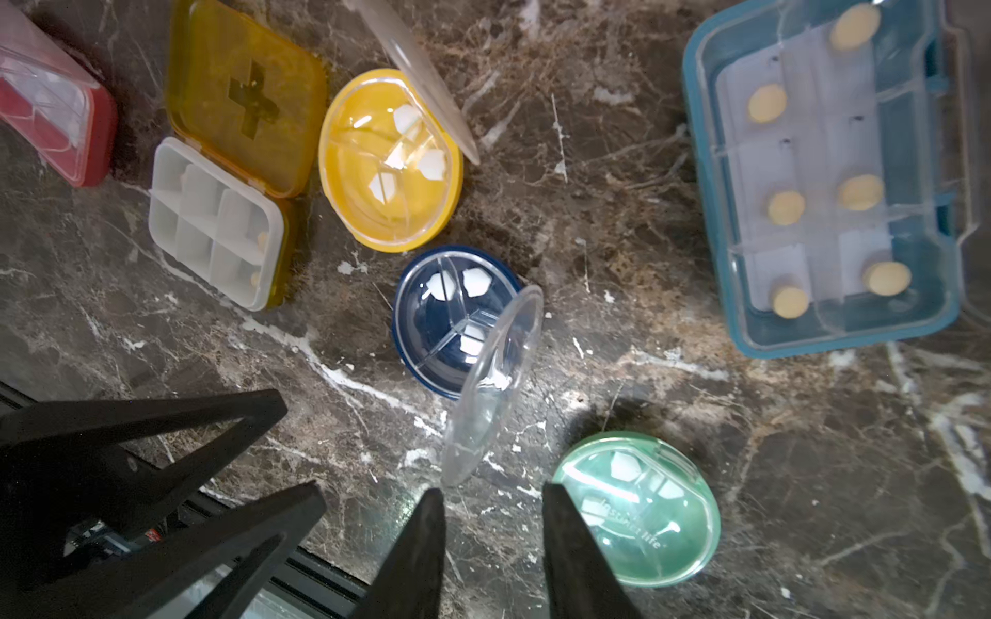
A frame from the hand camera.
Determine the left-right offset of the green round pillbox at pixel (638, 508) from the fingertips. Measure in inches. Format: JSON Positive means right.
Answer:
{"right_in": 3}
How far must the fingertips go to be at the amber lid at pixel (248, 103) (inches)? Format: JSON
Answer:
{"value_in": 9}
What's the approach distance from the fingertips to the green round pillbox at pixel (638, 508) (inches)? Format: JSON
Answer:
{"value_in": 2}
